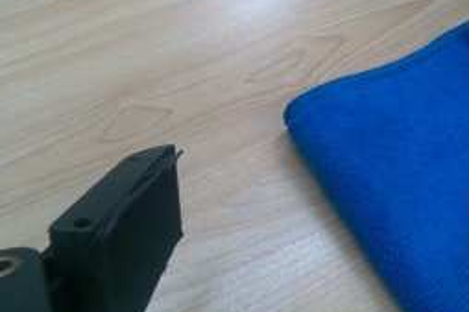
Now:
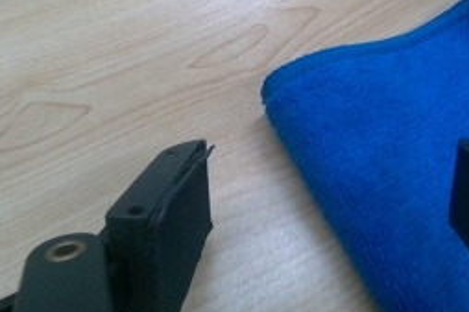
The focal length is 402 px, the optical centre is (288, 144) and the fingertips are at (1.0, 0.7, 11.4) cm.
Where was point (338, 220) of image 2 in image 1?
[347, 212]
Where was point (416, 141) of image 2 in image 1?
[404, 150]
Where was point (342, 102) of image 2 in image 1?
[347, 122]
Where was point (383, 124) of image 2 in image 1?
[378, 138]
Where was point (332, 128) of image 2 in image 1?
[340, 143]
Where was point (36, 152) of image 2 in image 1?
[134, 143]
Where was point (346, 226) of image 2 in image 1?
[353, 216]
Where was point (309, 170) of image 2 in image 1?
[323, 175]
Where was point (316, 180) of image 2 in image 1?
[329, 182]
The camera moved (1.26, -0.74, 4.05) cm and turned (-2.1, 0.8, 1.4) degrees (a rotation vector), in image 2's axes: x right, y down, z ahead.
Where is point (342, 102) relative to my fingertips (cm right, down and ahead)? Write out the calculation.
Same point in image 1: (347, 122)
Lens distortion: small
With the camera's turn undone = (347, 122) rotated by (2.1, -0.8, -1.4) degrees = (341, 106)
Parallax in y = 106 - 102 = 4 px, too small to triangulate
Depth by eye ≈ 12.8 cm
Right of the camera = (x - centre x) · depth / focal length = (342 - 288) · 12.8 / 402 = 1.7 cm
Down from the camera = (y - centre y) · depth / focal length = (102 - 144) · 12.8 / 402 = -1.3 cm
Offset = (right, down, depth) - fingertips = (1.7, -1.3, 12.8) - (1.0, 0.7, 11.4) = (0.7, -2.0, 1.4) cm
Between the fingers? no
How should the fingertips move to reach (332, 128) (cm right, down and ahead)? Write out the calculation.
Same point in image 1: (340, 143)
Lens distortion: small
With the camera's turn undone = (340, 143) rotated by (2.1, -0.8, -1.4) degrees = (334, 127)
Parallax in x = 334 - 332 = 2 px, too small to triangulate
Depth by eye ≈ 12.4 cm
Right of the camera = (x - centre x) · depth / focal length = (332 - 288) · 12.4 / 402 = 1.4 cm
Down from the camera = (y - centre y) · depth / focal length = (128 - 144) · 12.4 / 402 = -0.5 cm
Offset = (right, down, depth) - fingertips = (1.4, -0.5, 12.4) - (1.0, 0.7, 11.4) = (0.4, -1.2, 1.0) cm
Between the fingers? maybe
